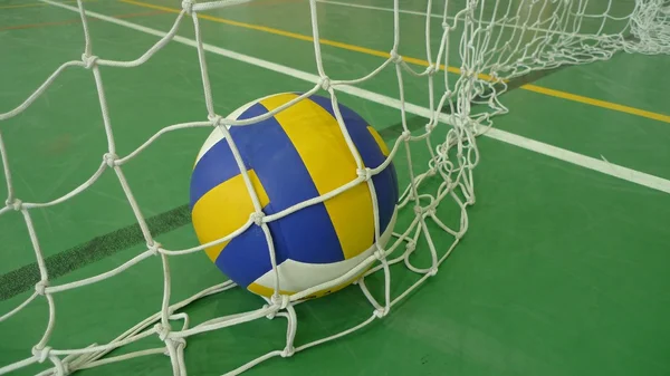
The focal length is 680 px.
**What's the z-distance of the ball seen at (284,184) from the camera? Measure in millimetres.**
approximately 667 millimetres

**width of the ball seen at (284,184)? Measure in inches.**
approximately 8.1 inches

